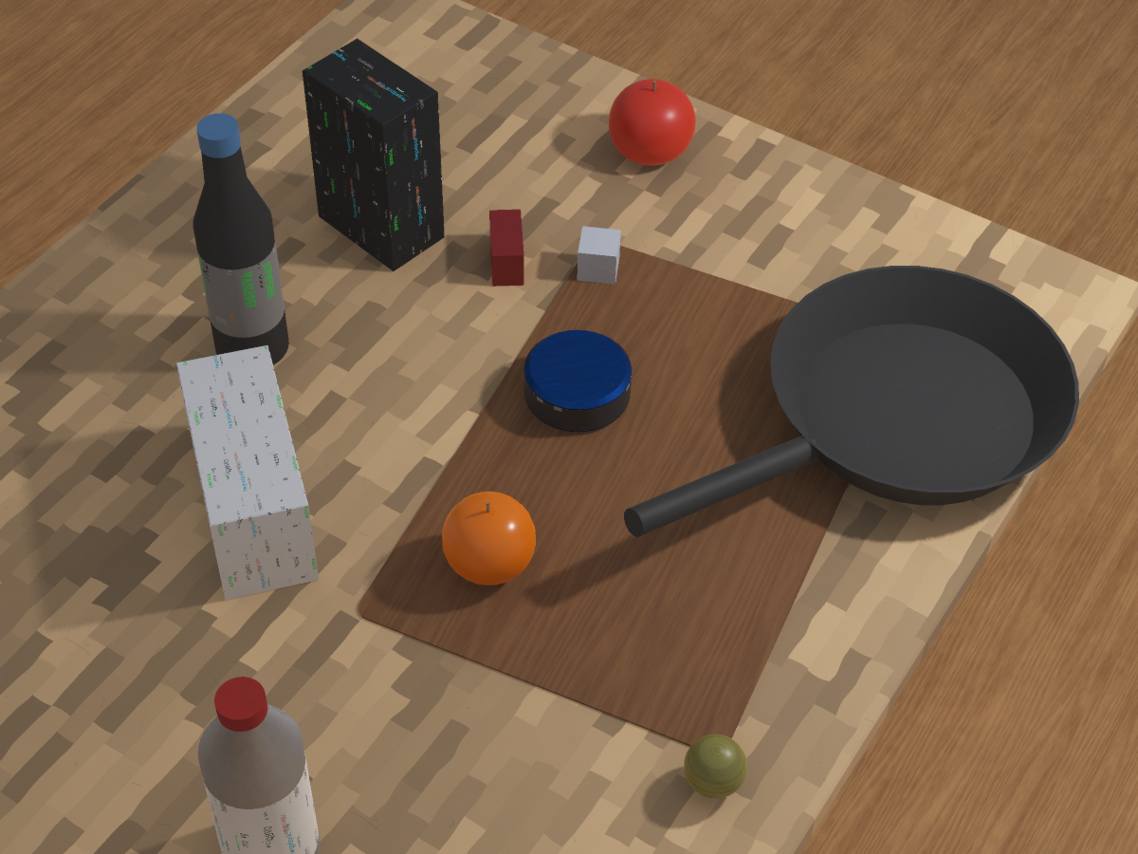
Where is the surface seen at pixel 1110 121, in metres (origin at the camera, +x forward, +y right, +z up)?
(3.000, 0.851, 0.479)

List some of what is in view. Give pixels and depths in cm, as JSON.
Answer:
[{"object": "ball", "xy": [715, 766], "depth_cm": 126.7}, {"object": "bottle", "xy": [257, 775], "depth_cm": 114.5}]

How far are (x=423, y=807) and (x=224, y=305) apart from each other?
0.44 m

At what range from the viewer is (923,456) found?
1.49 metres

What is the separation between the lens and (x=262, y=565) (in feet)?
4.52

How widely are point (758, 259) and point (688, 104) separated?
15.7cm

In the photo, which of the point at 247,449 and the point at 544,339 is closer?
the point at 247,449

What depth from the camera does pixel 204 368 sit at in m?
1.43

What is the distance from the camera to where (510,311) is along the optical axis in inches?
62.74

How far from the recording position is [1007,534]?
246.1cm

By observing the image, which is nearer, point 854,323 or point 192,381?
point 192,381

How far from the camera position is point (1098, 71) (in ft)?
10.11

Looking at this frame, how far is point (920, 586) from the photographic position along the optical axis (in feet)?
4.64

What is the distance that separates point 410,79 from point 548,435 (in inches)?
12.16

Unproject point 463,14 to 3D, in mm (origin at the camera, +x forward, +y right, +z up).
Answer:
(1855, -103, 400)

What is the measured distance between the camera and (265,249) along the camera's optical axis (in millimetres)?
1460

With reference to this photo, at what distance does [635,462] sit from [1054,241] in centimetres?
152.0

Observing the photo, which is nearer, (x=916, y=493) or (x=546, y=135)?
(x=916, y=493)
